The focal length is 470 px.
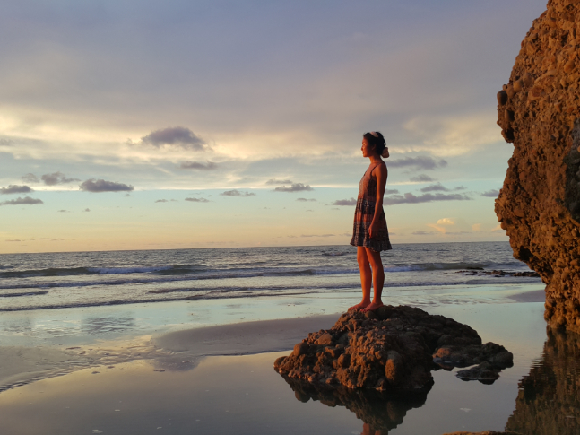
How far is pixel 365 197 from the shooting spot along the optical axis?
5356mm

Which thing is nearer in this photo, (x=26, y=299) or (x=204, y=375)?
(x=204, y=375)

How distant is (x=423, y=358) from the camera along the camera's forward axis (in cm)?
418

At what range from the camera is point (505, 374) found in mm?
4184

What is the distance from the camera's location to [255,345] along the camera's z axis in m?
5.88

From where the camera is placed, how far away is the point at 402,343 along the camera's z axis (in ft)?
13.7

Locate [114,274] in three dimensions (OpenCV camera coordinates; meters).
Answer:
(-10.09, 3.29, 26.57)

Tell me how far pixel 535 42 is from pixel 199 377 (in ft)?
18.5

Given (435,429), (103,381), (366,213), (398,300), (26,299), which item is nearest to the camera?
(435,429)

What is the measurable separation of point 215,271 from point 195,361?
22752mm

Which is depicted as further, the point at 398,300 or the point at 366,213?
the point at 398,300

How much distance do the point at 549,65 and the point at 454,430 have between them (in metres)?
4.56

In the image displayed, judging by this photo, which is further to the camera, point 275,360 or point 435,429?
point 275,360

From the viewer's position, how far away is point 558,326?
245 inches

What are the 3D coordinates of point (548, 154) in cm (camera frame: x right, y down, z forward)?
(301, -73, 554)

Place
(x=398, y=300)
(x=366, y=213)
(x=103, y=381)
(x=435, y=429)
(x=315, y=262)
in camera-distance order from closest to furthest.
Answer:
(x=435, y=429), (x=103, y=381), (x=366, y=213), (x=398, y=300), (x=315, y=262)

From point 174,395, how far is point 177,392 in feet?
0.25

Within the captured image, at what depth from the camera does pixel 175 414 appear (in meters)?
3.32

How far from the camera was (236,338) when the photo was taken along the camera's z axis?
21.1 feet

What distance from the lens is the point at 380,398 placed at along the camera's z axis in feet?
11.7

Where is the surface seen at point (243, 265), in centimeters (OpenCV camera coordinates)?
(-352, 365, 3514)

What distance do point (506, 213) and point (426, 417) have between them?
3890mm

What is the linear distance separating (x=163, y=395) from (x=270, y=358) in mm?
1565
